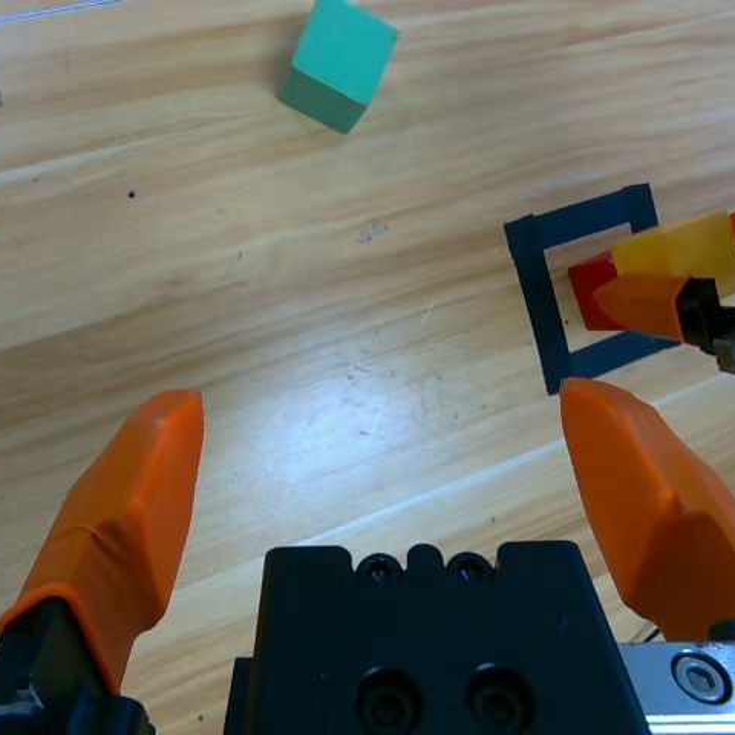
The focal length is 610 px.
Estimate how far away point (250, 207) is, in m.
0.305
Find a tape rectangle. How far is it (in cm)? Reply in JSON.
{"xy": [538, 305], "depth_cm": 34.8}
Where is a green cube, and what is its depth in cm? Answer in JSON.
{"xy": [339, 63], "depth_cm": 27.2}
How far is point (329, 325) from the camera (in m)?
0.318
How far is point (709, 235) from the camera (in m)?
0.279
